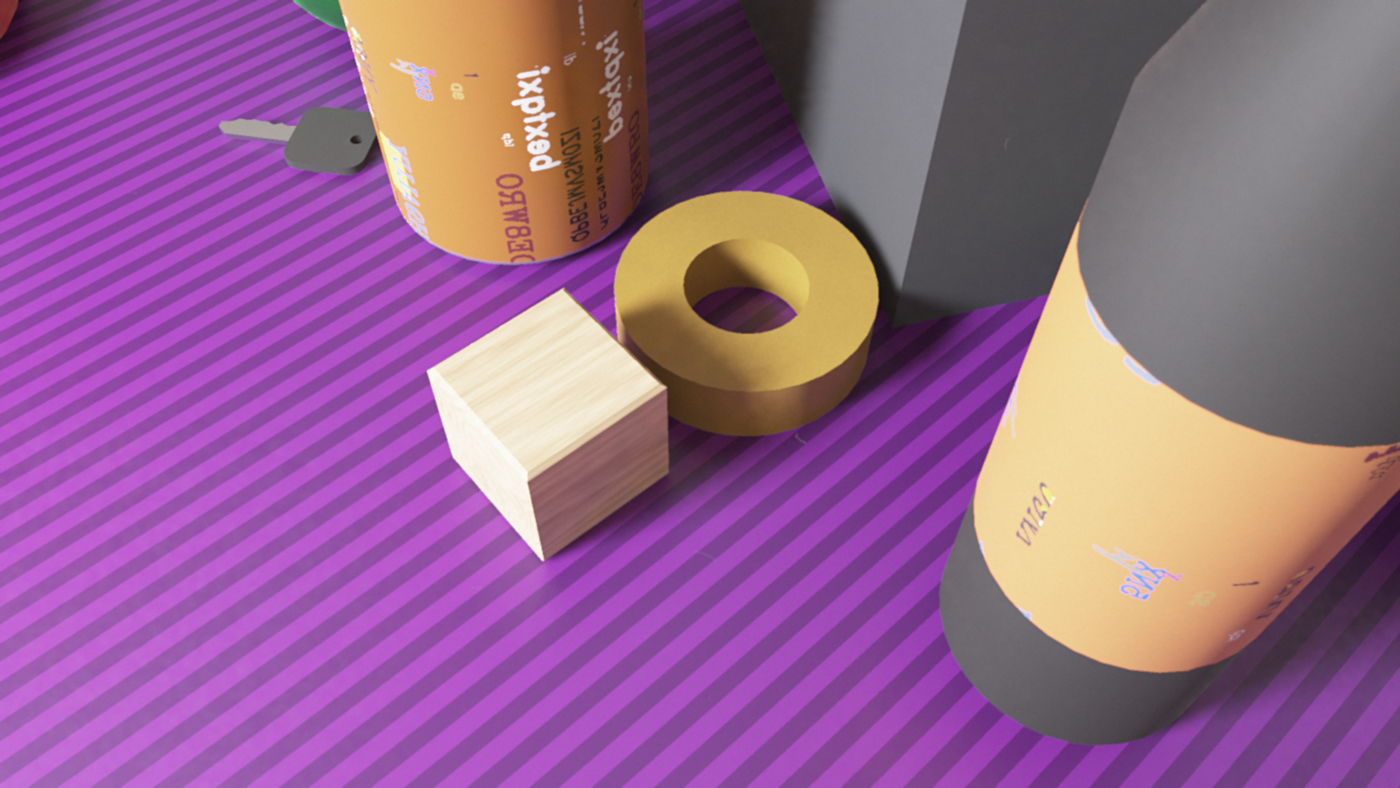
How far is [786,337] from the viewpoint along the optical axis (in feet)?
0.933

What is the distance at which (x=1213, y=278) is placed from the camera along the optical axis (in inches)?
5.56

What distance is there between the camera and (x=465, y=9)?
251 millimetres

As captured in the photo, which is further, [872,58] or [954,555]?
[872,58]

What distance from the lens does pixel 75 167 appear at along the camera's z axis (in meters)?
0.344

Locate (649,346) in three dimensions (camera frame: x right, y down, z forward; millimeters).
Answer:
(-12, -12, 282)

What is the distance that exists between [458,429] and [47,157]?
18.0 cm

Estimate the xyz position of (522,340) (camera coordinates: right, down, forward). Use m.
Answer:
(-0.040, -0.012, 0.260)

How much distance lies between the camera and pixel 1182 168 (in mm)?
141

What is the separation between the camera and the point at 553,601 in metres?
0.264

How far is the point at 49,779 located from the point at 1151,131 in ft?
0.788

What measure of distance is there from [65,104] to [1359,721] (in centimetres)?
39.0

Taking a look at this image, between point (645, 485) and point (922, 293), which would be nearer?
point (645, 485)

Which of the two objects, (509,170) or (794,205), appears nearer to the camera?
(509,170)

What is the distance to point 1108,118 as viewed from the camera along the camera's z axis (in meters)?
0.267

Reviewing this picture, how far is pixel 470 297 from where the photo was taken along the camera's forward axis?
1.036 feet

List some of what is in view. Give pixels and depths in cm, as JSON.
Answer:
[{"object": "key", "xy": [316, 139], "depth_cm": 34.8}]

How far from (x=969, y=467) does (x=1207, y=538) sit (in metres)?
0.111
